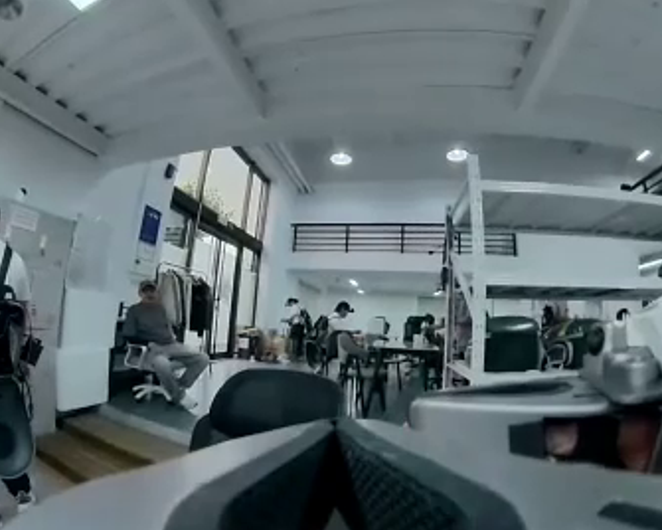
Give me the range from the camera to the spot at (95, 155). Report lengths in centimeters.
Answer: roughly 255.0 cm
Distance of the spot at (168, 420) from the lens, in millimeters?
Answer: roughly 2141 mm
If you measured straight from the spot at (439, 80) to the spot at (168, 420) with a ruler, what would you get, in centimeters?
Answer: roughly 337.5 cm
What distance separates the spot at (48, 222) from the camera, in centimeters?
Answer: roughly 180.4 cm
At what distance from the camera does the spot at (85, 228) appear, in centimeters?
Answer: roughly 222.4 cm
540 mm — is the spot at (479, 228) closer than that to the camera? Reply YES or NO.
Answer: NO
